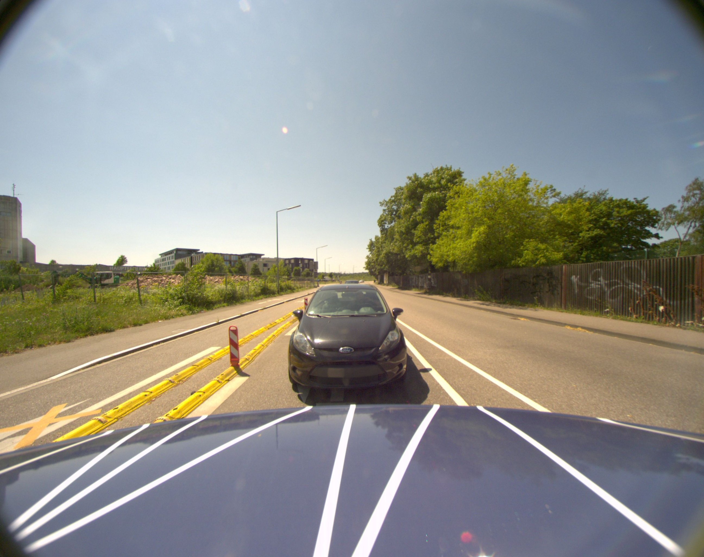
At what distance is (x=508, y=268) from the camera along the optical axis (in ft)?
48.1

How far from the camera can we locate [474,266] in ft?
49.9

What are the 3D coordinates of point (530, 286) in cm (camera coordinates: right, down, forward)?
(916, 27, 1279)

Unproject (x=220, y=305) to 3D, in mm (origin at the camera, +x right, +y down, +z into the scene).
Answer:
(-7897, 1452, 14662)

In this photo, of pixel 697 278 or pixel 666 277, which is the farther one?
pixel 666 277

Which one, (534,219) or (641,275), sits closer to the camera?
(641,275)

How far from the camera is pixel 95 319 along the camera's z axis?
8.20 metres

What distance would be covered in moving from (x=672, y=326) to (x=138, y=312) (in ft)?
63.6

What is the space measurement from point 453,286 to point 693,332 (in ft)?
47.8

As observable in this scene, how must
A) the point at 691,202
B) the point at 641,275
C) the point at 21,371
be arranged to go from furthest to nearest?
the point at 691,202
the point at 641,275
the point at 21,371

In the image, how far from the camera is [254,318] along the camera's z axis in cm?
1107

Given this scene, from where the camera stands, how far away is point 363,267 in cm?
6642

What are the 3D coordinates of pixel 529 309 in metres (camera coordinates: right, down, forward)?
(8.76, 1.40, 12.31)

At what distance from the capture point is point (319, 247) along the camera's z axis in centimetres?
5312

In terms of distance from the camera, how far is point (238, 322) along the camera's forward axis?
10.1 metres

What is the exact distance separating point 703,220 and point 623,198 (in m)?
16.3

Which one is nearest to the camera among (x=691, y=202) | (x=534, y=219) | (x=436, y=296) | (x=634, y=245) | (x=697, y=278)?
(x=697, y=278)

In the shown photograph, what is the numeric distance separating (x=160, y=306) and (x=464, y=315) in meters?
14.6

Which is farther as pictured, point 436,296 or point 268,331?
point 436,296

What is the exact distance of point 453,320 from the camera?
10152 millimetres

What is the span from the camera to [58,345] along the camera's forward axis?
6.18 meters

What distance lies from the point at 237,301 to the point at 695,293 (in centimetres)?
2003

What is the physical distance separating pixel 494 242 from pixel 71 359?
1800 cm
